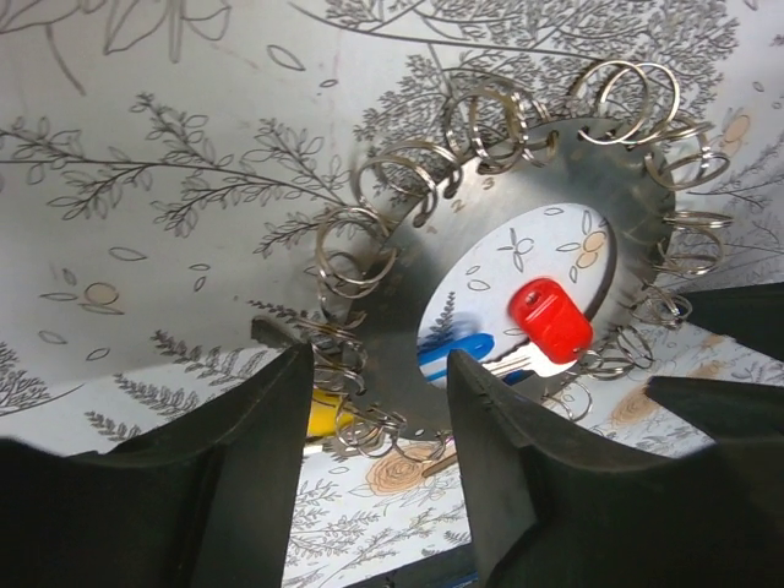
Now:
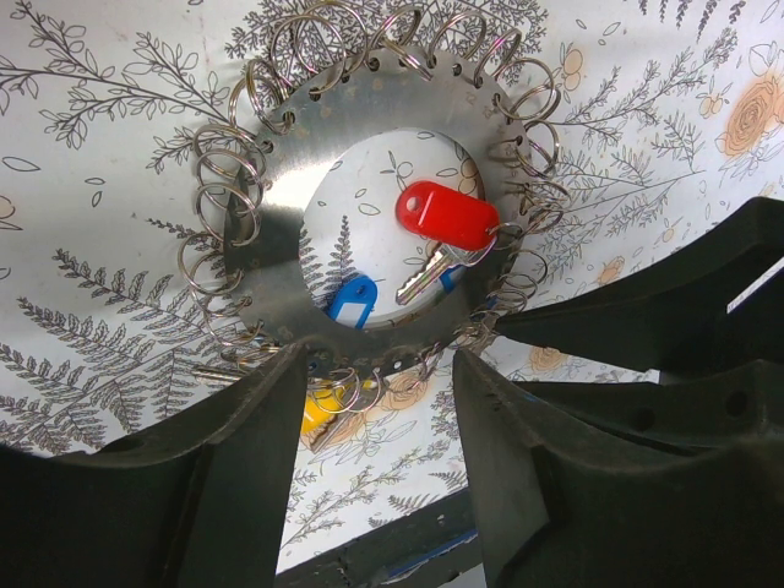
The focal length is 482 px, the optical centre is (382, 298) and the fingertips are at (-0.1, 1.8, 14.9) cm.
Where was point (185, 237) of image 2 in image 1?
[285, 316]
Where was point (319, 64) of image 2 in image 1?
[453, 145]
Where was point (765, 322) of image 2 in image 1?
out of view
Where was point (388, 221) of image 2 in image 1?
[496, 297]
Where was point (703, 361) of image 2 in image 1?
out of view
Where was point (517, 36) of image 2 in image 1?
[680, 104]
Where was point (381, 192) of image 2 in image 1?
[494, 269]
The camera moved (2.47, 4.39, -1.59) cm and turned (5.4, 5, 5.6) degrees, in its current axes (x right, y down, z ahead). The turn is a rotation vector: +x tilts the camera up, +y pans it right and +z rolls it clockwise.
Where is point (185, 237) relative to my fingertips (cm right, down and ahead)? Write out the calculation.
In image 1: (285, 316)
Lens distortion: small
Corrected for the turn = (285, 316) rotated by (-5.4, -5, -5.6) degrees = (244, 374)
Shift in y = 374 - 237 = 137 px
Pixels from centre = 374 - 298 = 76 px
Depth = (focal length · move down - pixels from centre · move ahead) / shift = (482 · 4.39 - 76 · (-1.59)) / 137 = (2115.98 - (-120.84)) / 137 = 2236.82 / 137 = 16.3 cm
Right of the camera = (x - centre x) · depth / focal length = (185 - 382) · 16.3 / 482 = -6.7 cm
Down from the camera = (y - centre y) · depth / focal length = (237 - 298) · 16.3 / 482 = -2.1 cm
Offset = (right, down, depth) - fingertips = (-6.7, -2.1, 16.3) - (-0.1, 1.8, 14.9) = (-6.6, -3.9, 1.4) cm
Is that point where the fingertips would close? no
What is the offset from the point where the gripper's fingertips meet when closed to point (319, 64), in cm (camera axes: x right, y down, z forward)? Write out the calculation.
In image 1: (453, 145)
Lens distortion: small
Corrected for the turn = (453, 145) rotated by (-5.4, -5, -5.6) degrees = (397, 191)
Shift in y = 191 - 64 = 127 px
Pixels from centre = 191 - 298 = -107 px
Depth = (focal length · move down - pixels from centre · move ahead) / shift = (482 · 4.39 - (-107) · (-1.59)) / 127 = (2115.98 - 170.13) / 127 = 1945.85 / 127 = 15.3 cm
Right of the camera = (x - centre x) · depth / focal length = (319 - 382) · 15.3 / 482 = -2.0 cm
Down from the camera = (y - centre y) · depth / focal length = (64 - 298) · 15.3 / 482 = -7.4 cm
Offset = (right, down, depth) - fingertips = (-2.0, -7.4, 15.3) - (-0.1, 1.8, 14.9) = (-1.9, -9.2, 0.4) cm
Is that point where the fingertips would close? no
